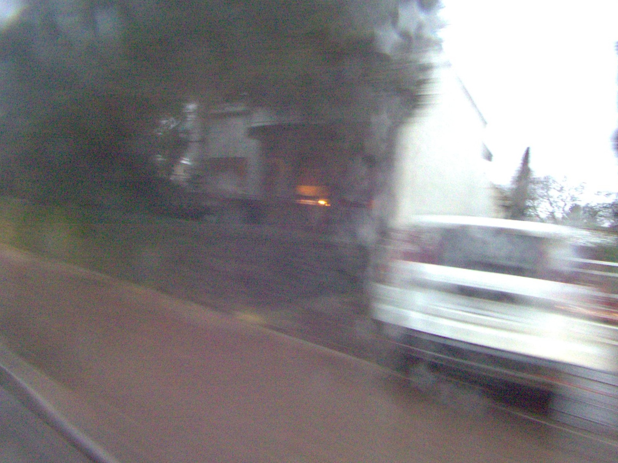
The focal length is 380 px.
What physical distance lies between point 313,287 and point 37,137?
17.7 ft

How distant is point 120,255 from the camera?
7092 mm

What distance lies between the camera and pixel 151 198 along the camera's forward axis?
7.09m

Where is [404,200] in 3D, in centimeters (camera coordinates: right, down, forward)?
(242, -76, 957)

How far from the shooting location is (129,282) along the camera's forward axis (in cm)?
672

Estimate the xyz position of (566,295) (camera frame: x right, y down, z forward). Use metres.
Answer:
(1.99, 0.47, 2.84)

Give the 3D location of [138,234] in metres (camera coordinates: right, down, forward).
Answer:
(-2.94, 0.06, 6.74)

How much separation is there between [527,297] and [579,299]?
0.37 m

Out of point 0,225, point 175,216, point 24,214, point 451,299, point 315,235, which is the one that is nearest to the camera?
point 451,299

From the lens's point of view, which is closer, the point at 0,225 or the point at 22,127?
the point at 22,127

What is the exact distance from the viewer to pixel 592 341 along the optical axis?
2.80 m

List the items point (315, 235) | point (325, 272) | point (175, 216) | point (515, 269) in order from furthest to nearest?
point (175, 216) → point (325, 272) → point (315, 235) → point (515, 269)

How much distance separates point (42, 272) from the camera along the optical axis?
7.41 meters

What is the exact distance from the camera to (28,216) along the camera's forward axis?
9.40 meters

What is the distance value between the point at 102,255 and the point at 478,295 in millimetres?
6856

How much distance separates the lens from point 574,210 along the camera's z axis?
54367 mm

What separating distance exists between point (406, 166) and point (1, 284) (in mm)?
8264

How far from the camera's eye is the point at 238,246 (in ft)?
17.3

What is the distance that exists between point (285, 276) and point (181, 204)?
9.04 feet

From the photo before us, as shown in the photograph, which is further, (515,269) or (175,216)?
(175,216)

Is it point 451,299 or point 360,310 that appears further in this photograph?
point 360,310

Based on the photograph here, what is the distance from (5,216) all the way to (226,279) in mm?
8076

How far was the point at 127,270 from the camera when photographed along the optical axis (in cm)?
686
